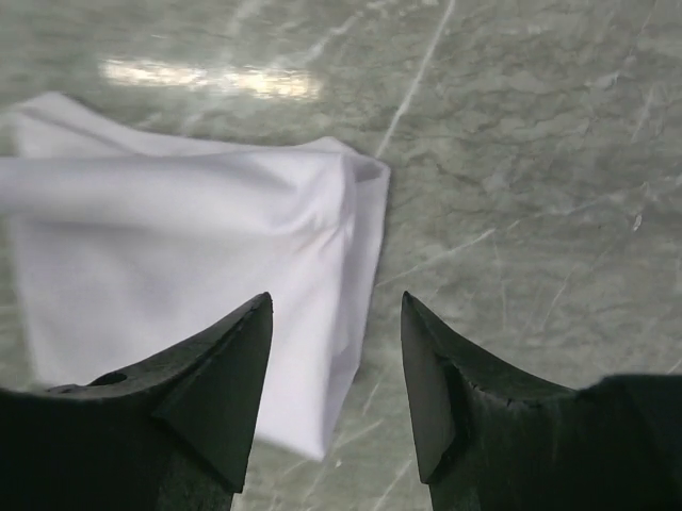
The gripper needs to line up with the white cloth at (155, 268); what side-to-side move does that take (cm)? Left: 12 centimetres
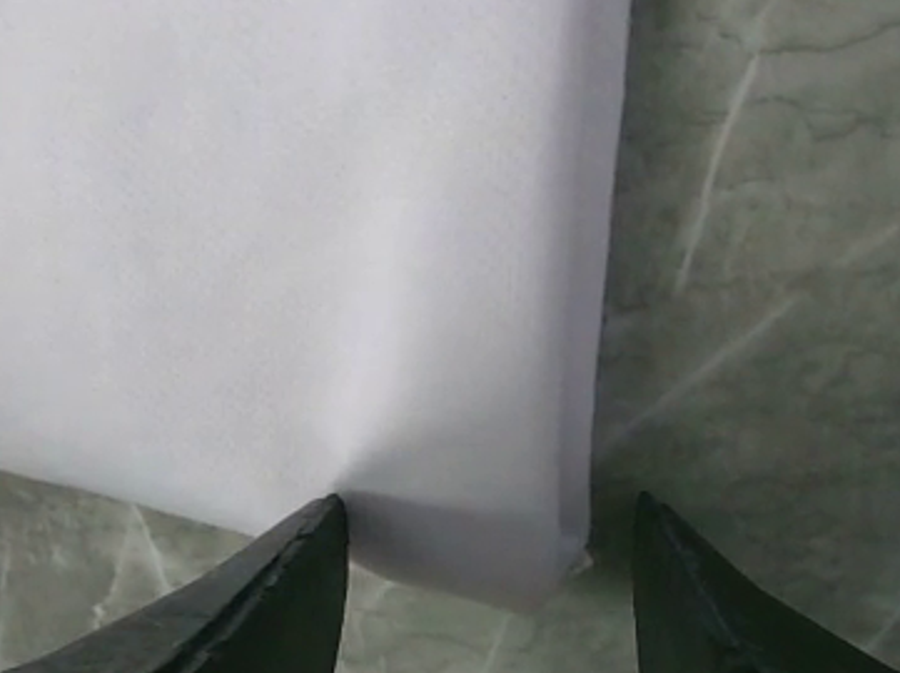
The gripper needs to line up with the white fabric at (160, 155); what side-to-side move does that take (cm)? Left: 5 centimetres
